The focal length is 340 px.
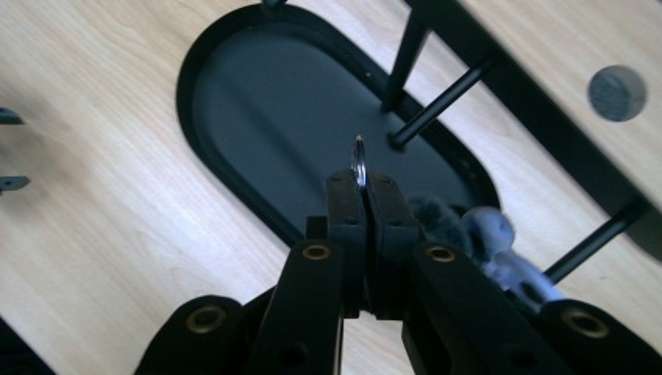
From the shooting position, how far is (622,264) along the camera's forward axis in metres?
0.288

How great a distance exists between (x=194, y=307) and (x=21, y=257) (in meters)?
0.357

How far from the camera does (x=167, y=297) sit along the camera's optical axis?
298 millimetres

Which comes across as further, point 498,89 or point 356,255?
point 498,89

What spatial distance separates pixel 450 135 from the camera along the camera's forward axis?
0.935 ft

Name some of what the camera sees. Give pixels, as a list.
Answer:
- thin metal ring [356,161]

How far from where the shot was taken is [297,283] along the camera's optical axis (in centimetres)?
6.3

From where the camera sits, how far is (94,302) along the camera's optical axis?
0.301 metres

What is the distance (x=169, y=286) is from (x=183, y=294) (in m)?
0.014

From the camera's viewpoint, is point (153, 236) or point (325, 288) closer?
point (325, 288)

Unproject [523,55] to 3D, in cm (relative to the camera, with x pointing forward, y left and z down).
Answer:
(29.9, -17.1, -11.7)

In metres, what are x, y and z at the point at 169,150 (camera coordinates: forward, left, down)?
(0.305, 0.145, -0.033)

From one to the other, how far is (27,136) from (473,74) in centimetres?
38.2

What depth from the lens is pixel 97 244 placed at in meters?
0.303

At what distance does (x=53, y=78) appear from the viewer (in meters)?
0.312

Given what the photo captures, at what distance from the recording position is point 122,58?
1.018 ft

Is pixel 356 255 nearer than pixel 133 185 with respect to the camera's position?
Yes

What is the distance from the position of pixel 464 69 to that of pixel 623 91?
0.459 ft
